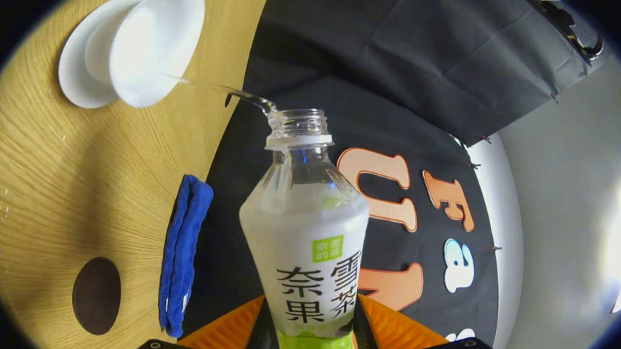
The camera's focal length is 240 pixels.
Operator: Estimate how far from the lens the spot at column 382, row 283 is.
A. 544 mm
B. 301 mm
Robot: A
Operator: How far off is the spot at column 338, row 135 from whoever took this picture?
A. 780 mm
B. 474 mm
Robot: A
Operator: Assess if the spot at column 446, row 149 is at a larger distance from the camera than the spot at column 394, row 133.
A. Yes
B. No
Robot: A
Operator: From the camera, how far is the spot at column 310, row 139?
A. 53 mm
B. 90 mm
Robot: B
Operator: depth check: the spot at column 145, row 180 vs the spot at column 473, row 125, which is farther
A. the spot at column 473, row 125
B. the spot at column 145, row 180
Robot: A
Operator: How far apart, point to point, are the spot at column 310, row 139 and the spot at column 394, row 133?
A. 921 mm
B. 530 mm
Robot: A
